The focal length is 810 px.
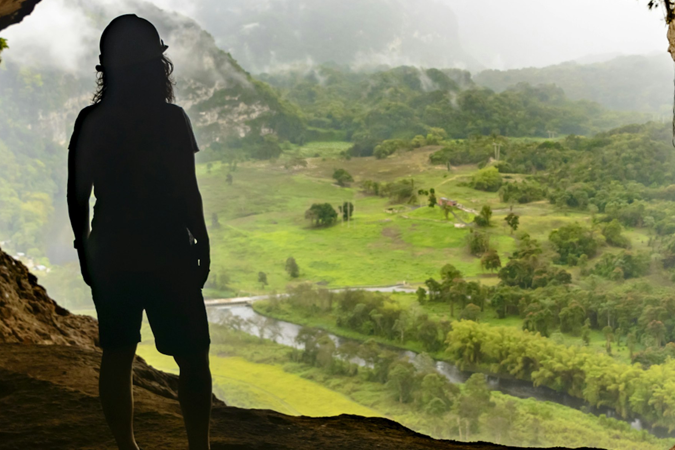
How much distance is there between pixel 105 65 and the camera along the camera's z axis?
3.71 metres

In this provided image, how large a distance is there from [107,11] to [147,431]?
7596cm

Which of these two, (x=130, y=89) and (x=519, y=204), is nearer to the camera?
(x=130, y=89)

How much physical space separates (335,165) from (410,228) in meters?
11.0

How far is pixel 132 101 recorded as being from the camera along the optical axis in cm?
369

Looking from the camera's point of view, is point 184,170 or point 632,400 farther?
point 632,400

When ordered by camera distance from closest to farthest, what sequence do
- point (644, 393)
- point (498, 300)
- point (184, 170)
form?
1. point (184, 170)
2. point (644, 393)
3. point (498, 300)

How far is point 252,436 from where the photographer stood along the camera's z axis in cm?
519

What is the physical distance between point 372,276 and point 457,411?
15.3m

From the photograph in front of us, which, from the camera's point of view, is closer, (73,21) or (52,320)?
(52,320)

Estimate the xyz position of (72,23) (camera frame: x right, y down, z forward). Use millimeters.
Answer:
(-25111, -19356, 78098)

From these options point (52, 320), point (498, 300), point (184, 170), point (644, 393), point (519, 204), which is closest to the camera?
point (184, 170)

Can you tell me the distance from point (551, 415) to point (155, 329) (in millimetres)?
42521

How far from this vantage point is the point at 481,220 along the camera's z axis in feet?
187

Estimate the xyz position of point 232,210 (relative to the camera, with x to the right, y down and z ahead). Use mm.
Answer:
(-8100, -1273, 64383)

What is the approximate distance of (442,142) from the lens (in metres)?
72.0

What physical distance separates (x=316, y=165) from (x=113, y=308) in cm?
6508

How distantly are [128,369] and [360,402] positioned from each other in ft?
143

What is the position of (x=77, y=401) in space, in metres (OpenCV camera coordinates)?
(-1.65, 1.12, 5.44)

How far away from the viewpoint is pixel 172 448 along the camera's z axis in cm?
473

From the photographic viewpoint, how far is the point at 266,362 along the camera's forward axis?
167ft

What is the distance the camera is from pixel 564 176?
62717 mm

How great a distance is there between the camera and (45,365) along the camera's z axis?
6.37 meters
